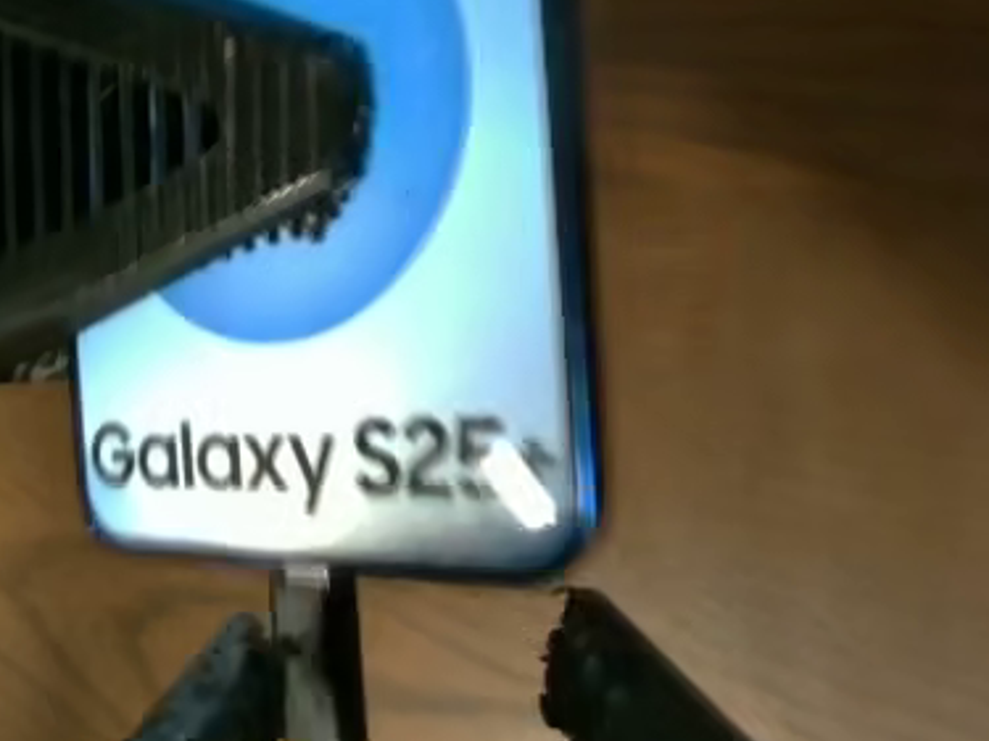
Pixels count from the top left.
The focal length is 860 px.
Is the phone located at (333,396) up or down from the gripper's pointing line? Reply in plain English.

In the end effector's frame, pointing straight at the phone located at (333,396) requires the gripper to move up.

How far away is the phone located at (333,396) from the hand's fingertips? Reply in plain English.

The Euclidean distance from the gripper fingertips to the phone located at (333,396) is 0.032 metres.

